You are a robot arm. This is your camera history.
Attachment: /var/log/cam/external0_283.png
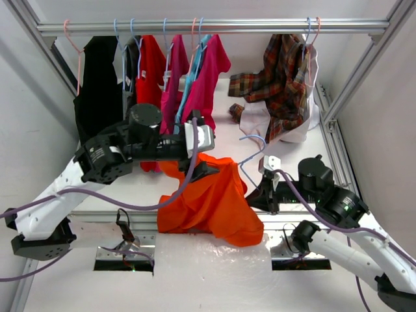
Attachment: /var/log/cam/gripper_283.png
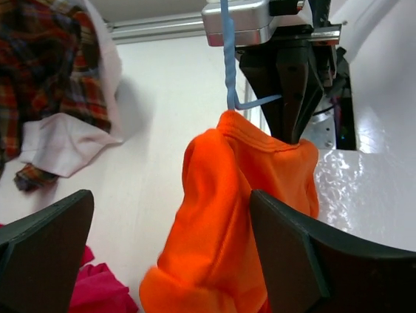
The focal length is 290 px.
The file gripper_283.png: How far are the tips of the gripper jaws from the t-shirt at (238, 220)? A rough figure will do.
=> 0.04 m.
